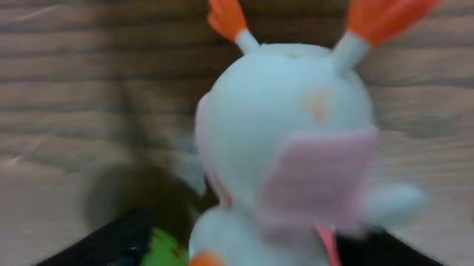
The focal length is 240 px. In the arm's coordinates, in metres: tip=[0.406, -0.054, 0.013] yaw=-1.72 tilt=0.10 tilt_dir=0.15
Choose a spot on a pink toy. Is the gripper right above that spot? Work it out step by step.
Pink toy: pixel (288, 140)
Spot straight below the gripper: (236, 218)
Offset right in the image ≈ 0.014 m
Offset up in the image ≈ 0.045 m
Image right, in the arm's axes = (cos(yaw), sin(yaw)) = (cos(-1.72), sin(-1.72)) = (-0.149, -0.989)
Image up, in the arm's axes = (-sin(yaw), cos(yaw)) = (0.989, -0.149)
Move = offset right × image right + offset up × image up = 0.014 × (-0.149, -0.989) + 0.045 × (0.989, -0.149) = (0.042, -0.021) m
Target = tip + move = (0.406, -0.054) + (0.042, -0.021) = (0.448, -0.075) m
Length of the move = √(0.042² + (-0.021)²) = 0.047 m
Lined up (within 0.02 m)? 0.047 ≥ 0.02, so no
